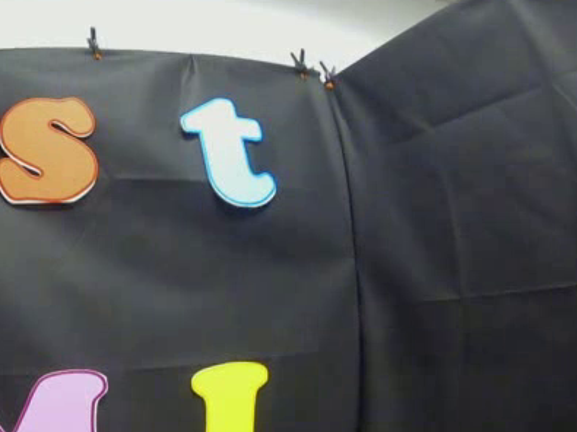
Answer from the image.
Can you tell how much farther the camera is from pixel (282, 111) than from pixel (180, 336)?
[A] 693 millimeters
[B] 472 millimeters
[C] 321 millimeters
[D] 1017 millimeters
[C] 321 millimeters
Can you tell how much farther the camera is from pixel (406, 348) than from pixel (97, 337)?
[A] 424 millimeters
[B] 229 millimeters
[B] 229 millimeters
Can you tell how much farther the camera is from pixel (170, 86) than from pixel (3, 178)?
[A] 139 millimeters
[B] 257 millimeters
[B] 257 millimeters
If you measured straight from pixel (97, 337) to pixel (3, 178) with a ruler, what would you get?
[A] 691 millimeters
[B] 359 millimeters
[B] 359 millimeters
